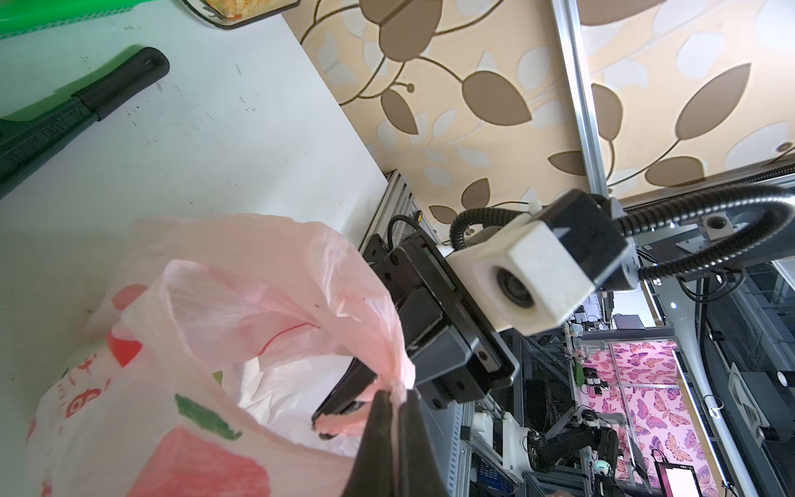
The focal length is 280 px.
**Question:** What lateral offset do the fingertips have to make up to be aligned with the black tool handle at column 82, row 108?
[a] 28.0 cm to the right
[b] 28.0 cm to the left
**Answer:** [b]

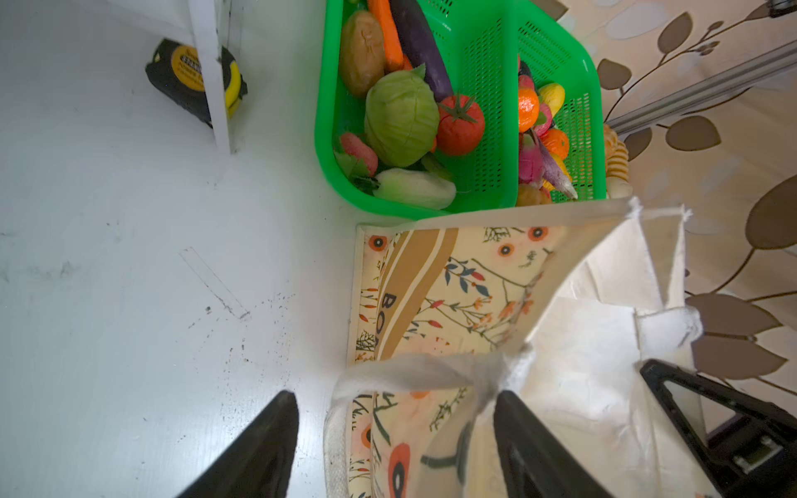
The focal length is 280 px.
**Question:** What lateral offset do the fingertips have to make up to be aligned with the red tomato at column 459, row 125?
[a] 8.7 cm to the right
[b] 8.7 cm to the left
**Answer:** [a]

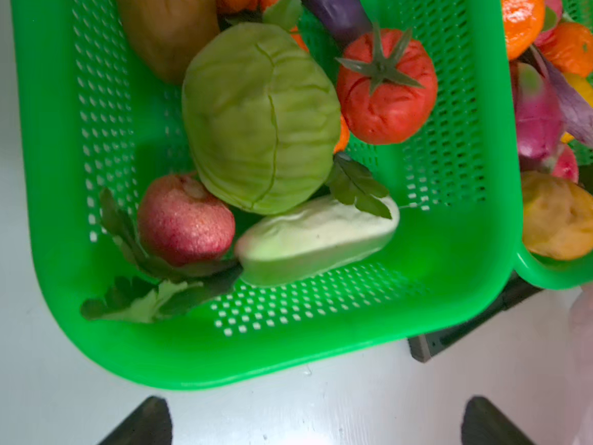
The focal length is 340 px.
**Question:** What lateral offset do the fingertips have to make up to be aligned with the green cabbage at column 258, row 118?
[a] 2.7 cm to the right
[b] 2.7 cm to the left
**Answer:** [b]

